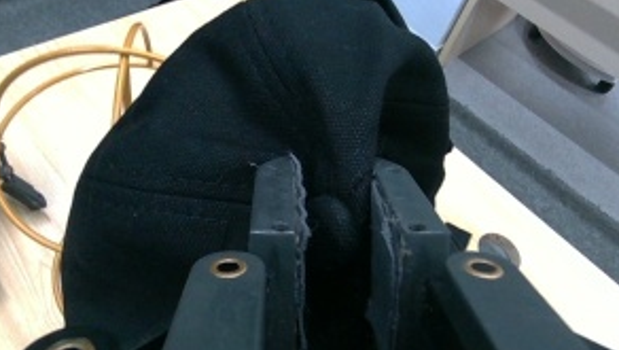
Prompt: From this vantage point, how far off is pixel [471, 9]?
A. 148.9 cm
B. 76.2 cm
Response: A

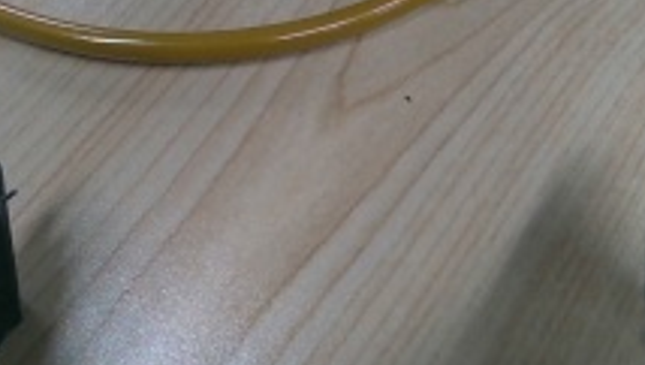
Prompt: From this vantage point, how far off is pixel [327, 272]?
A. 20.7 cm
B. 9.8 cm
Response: B

